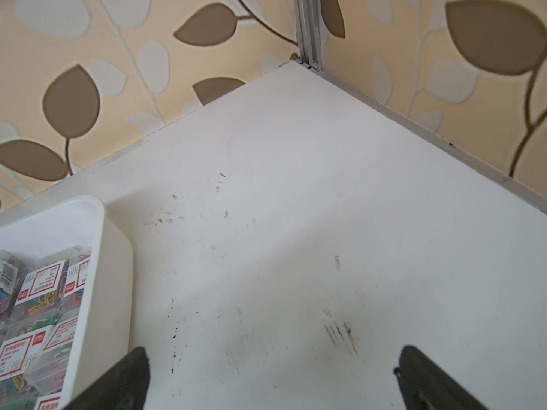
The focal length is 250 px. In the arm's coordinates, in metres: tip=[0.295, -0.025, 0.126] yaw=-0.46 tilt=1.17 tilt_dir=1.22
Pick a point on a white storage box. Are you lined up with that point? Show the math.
White storage box: at (74, 223)
Spot straight below the gripper: (313, 402)
Offset right in the image ≈ -0.256 m
Offset up in the image ≈ 0.163 m
Image right, in the arm's axes = (cos(yaw), sin(yaw)) = (cos(-0.46), sin(-0.46)) = (0.896, -0.444)
Image up, in the arm's axes = (-sin(yaw), cos(yaw)) = (0.444, 0.896)
Move = offset right · image right + offset up · image up = -0.256 · (0.896, -0.444) + 0.163 · (0.444, 0.896) = (-0.157, 0.260) m
Goal = tip + move = (0.295, -0.025) + (-0.157, 0.260) = (0.138, 0.235) m
Distance to move = √((-0.157)² + 0.260²) = 0.304 m
Lined up (within 0.02 m)? 0.304 ≥ 0.02, so no
